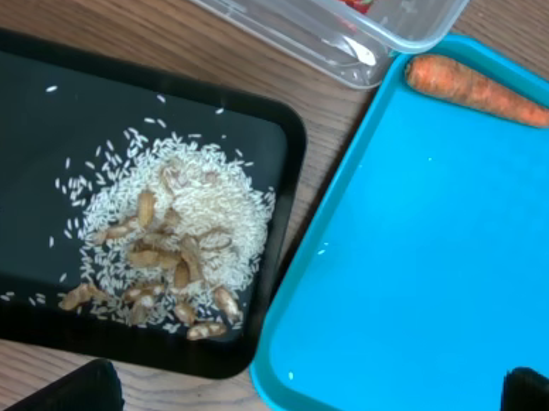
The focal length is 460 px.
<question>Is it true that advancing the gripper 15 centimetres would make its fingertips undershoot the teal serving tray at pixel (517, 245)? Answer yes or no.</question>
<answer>Yes</answer>
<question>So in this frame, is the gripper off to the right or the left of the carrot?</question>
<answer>Left</answer>
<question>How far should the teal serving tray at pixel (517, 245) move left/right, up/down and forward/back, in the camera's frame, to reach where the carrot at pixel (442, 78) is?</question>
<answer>7.2 centimetres to the left; 11.3 centimetres up; 4.9 centimetres back</answer>
